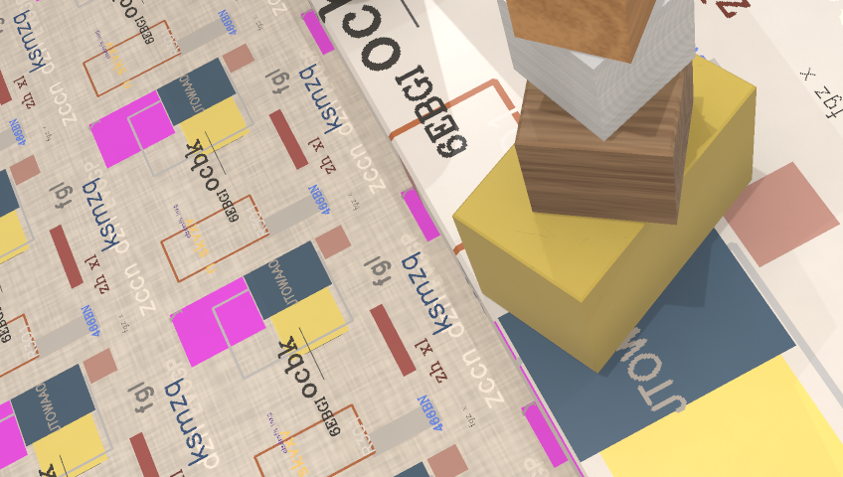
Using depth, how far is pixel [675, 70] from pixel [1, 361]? ~102.5 centimetres
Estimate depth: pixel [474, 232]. ~47.8 centimetres
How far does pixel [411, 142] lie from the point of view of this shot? ~58.4 centimetres
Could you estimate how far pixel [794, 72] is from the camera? ~56.2 centimetres
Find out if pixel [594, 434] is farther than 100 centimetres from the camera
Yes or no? No
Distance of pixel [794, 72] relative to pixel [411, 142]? ~16.7 centimetres
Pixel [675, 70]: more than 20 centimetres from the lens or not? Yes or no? Yes
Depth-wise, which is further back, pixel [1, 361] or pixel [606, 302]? Pixel [1, 361]
